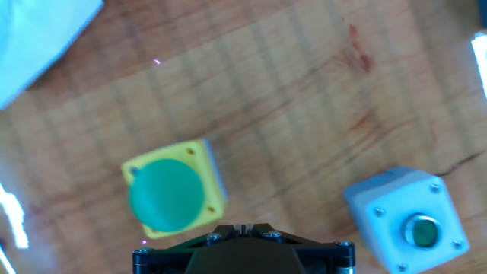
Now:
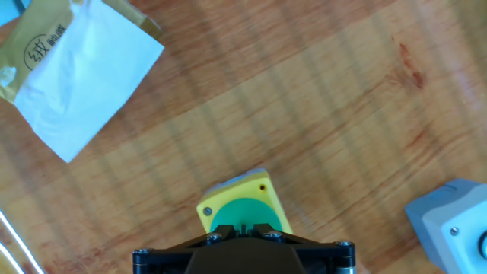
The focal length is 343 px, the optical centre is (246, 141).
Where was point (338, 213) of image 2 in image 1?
[278, 191]
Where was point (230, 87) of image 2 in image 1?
[177, 54]
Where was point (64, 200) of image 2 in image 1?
[5, 153]
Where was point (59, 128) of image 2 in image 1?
out of view
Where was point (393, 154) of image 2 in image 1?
[335, 135]
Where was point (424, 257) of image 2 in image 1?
[361, 244]
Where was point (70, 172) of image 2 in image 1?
[11, 124]
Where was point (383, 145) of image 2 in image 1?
[326, 126]
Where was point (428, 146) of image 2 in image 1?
[371, 130]
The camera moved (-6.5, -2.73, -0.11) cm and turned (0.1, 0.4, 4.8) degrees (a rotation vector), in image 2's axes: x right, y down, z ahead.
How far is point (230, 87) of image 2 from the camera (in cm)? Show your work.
Same point in image 1: (177, 54)
Lens distortion: small
Corrected for the turn = (177, 54) rotated by (-0.1, -0.4, -4.8) degrees = (168, 61)
Parallax in x = 168 - 230 = -62 px
Pixels from centre = 168 - 246 = -78 px
Depth = (focal length * move right - pixels from centre * move ahead) / parallax = (343 * (-6.5) - (-78) * (-0.11)) / (-62) = (-2229.5 - 8.58) / (-62) = -2238.08 / (-62) = 36.1 cm
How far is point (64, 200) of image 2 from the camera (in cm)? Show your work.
Same point in image 1: (5, 153)
Lens distortion: small
Corrected for the turn = (5, 153) rotated by (-0.1, -0.4, -4.8) degrees = (3, 174)
Parallax in x = 3 - 64 = -61 px
Pixels from centre = 3 - 246 = -243 px
Depth = (focal length * move right - pixels from centre * move ahead) / parallax = (343 * (-6.5) - (-243) * (-0.11)) / (-61) = (-2229.5 - 26.73) / (-61) = -2256.23 / (-61) = 37.0 cm
